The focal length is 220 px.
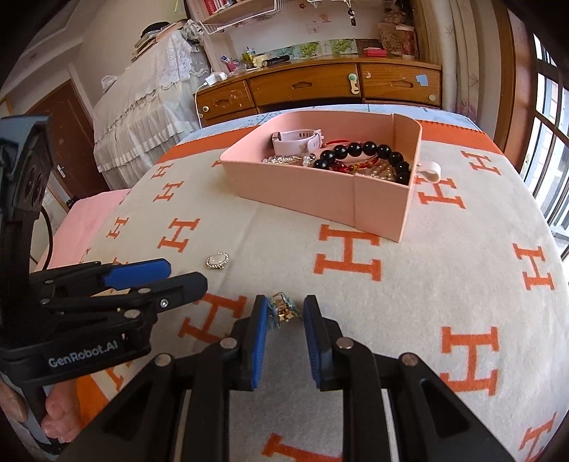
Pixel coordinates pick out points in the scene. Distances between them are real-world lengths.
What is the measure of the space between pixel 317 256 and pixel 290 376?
84 mm

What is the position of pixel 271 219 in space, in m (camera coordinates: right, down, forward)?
(-0.012, -0.022, 0.190)

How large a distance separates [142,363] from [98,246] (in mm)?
261

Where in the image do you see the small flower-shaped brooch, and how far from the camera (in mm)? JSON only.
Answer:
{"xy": [283, 308], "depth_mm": 122}

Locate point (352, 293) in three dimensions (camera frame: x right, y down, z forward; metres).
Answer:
(0.042, 0.030, 0.130)

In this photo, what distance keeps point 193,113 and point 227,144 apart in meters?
1.01

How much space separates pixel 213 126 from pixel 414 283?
54.3 centimetres

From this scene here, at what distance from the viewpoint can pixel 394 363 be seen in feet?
0.22

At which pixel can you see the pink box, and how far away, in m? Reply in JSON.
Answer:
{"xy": [320, 194], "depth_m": 0.154}

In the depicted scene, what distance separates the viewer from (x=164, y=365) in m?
0.06

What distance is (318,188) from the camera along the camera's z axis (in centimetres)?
15.1

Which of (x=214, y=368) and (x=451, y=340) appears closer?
(x=214, y=368)

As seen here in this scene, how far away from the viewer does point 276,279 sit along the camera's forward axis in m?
0.15

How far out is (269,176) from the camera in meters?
0.17

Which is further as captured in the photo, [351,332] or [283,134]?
[283,134]

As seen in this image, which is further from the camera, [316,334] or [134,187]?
[134,187]

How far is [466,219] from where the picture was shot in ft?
0.44

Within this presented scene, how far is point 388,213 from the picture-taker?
129 mm

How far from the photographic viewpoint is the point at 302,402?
0.10m
